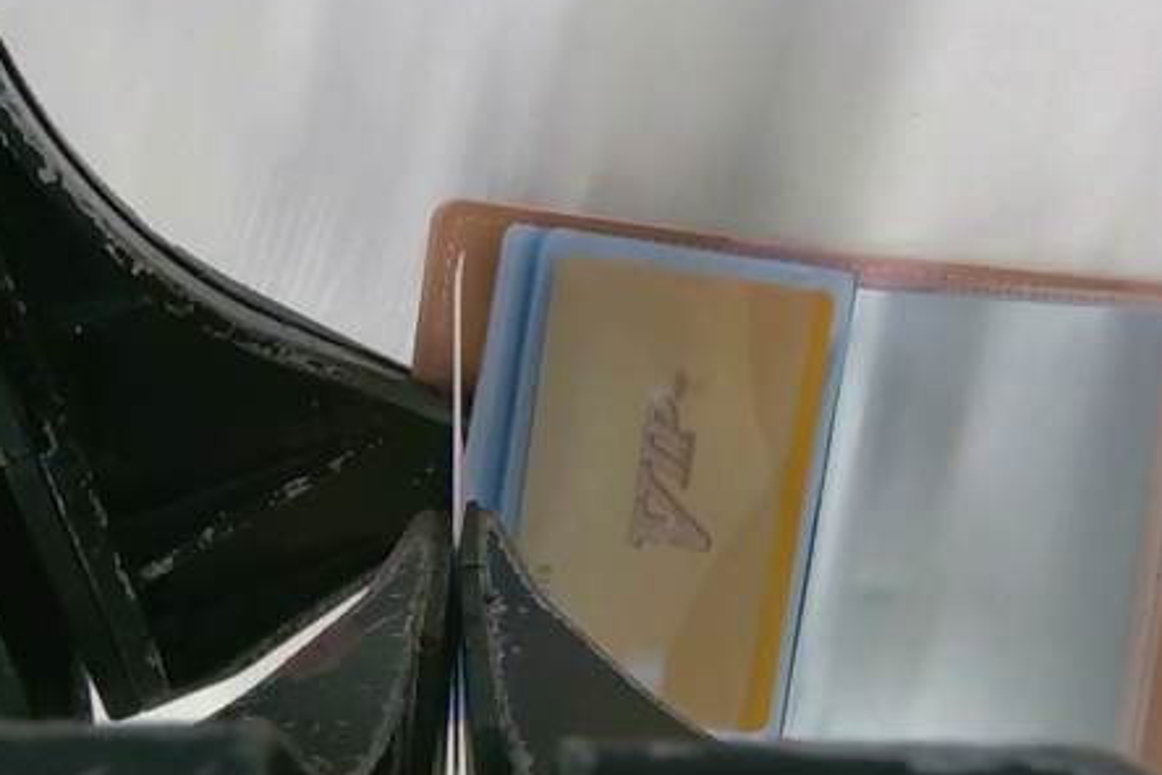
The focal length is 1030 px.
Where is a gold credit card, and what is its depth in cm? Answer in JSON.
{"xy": [681, 378], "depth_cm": 19.5}
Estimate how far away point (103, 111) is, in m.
0.30
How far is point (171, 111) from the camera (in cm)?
28.8
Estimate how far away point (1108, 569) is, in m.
0.17
